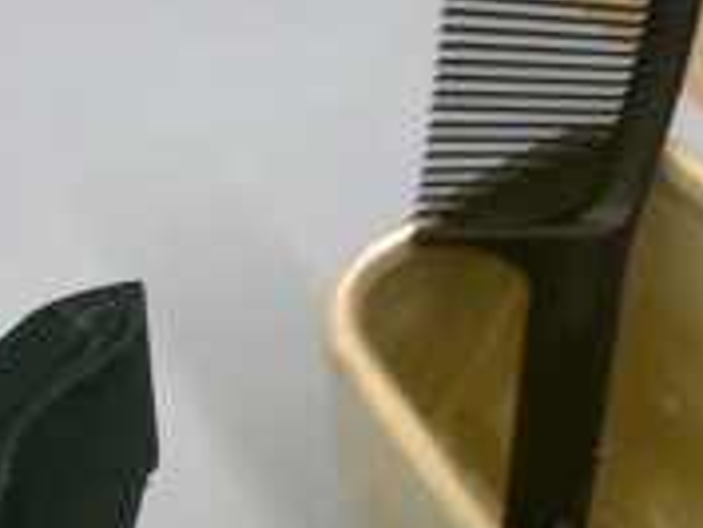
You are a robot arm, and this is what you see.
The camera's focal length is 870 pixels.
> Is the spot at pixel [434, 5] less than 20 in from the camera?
Yep
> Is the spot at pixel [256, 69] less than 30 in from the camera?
Yep
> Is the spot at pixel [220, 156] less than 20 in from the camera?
Yep
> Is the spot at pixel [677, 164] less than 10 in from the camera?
Yep
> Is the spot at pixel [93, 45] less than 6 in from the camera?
Nope
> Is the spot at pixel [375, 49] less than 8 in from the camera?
Nope
